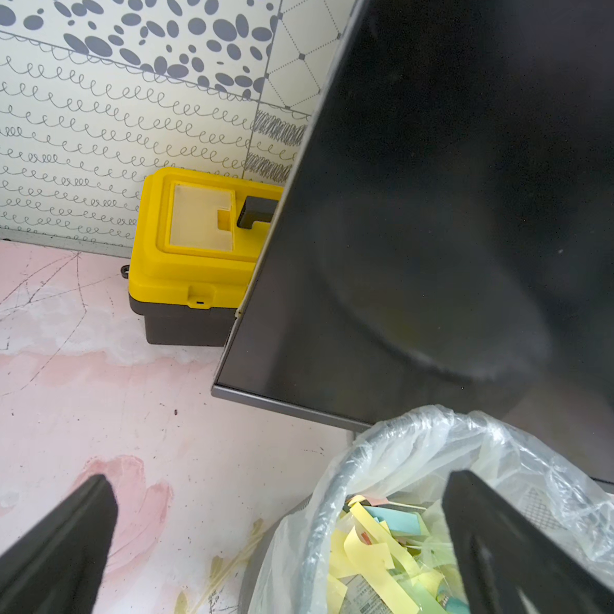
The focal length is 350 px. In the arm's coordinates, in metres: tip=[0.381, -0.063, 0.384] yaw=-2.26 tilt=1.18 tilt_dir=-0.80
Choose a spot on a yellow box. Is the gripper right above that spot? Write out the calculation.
Yellow box: pixel (192, 267)
Going straight down, the gripper lands at: (194, 577)
Gap right in the image ≈ -0.050 m
Gap up in the image ≈ 0.234 m
Image right, in the arm's axes = (cos(yaw), sin(yaw)) = (cos(-2.26), sin(-2.26)) = (-0.636, -0.772)
Image up, in the arm's axes = (-sin(yaw), cos(yaw)) = (0.772, -0.636)
Move = gap right × image right + gap up × image up = -0.050 × (-0.636, -0.772) + 0.234 × (0.772, -0.636) = (0.212, -0.110) m
Target = tip + move = (0.381, -0.063) + (0.212, -0.110) = (0.593, -0.173) m
Distance to move = √(0.212² + (-0.110)²) = 0.239 m
Lined up (within 0.02 m)? 0.239 ≥ 0.02, so no
